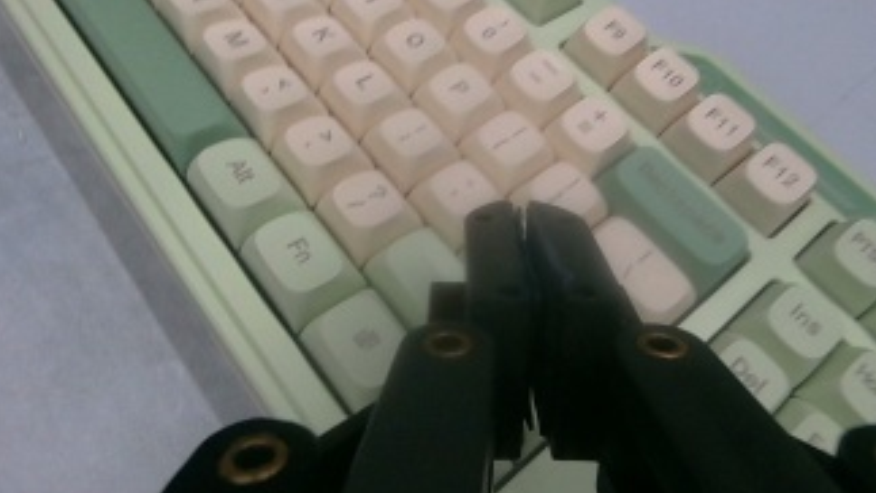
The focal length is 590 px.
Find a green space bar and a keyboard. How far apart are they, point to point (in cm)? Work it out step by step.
Green space bar: pixel (174, 98), depth ≈ 13.5 cm
Keyboard: pixel (343, 74), depth ≈ 14.5 cm
Gap across the image ≈ 3.7 cm
Depth gap = 14.5 − 13.5 = 1.0 cm
Distance = √(gap across the image² + depth gap²) = √(3.7² + 1.0²) = 3.8 cm
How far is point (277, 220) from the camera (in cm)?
12.2
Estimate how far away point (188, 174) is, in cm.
13.2
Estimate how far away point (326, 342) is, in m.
0.11
